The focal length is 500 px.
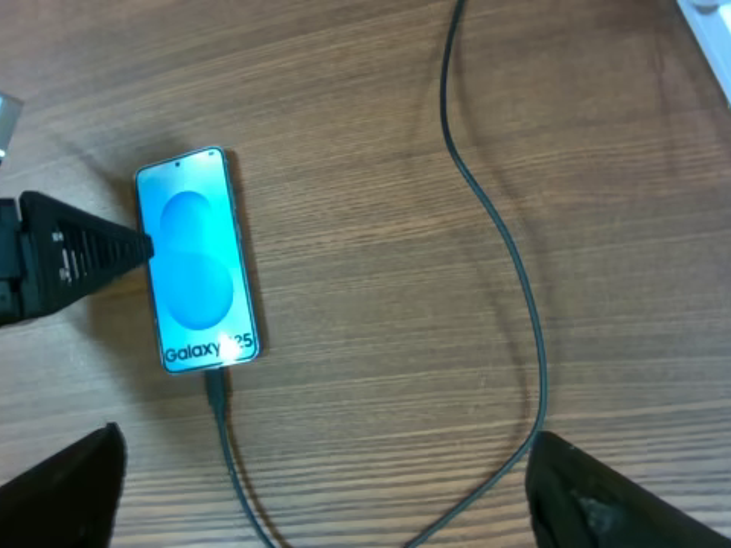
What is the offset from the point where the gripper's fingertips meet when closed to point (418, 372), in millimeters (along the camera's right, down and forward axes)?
(40, 26, 213)

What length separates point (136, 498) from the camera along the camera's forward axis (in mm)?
322

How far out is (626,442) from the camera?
0.951 feet

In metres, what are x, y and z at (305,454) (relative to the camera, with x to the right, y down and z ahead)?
(-0.039, 0.115, 0.311)

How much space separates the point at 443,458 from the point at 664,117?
241 mm

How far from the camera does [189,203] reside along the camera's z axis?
1.075ft

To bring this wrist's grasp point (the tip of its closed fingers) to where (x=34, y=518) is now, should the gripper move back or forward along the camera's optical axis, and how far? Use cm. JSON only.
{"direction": "back", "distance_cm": 3.1}

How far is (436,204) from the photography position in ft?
1.036

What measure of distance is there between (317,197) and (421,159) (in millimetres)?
71

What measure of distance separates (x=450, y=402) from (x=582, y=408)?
0.244 feet

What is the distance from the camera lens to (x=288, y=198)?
0.328 metres

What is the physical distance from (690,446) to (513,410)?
9.4 centimetres

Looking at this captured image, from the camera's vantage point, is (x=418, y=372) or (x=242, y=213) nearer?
(x=418, y=372)

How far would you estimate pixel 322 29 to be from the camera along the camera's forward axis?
0.337m

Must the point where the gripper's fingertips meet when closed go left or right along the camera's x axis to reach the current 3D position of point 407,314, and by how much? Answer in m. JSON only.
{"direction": "right", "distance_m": 0.033}

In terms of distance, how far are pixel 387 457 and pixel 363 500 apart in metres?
0.031

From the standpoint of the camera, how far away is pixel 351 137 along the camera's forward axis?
0.327 metres

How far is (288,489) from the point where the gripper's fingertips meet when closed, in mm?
242

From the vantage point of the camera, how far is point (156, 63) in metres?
0.351

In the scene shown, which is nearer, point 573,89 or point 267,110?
point 573,89

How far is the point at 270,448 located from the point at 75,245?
172 mm

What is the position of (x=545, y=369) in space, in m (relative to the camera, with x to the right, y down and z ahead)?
(0.105, 0.056, 0.298)

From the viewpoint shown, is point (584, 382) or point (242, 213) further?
point (242, 213)

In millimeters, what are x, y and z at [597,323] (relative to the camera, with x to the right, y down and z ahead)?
(134, 29, 298)

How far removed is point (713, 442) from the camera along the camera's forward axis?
285 millimetres
